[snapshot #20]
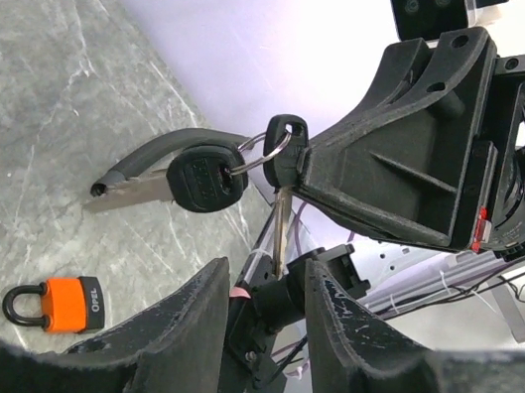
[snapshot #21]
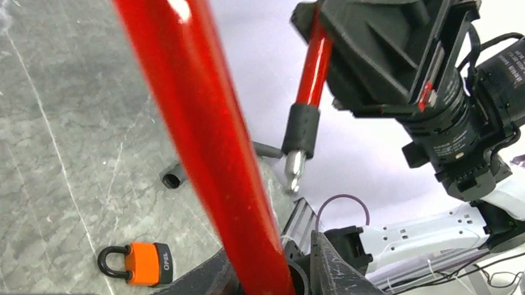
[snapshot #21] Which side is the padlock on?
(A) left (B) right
A
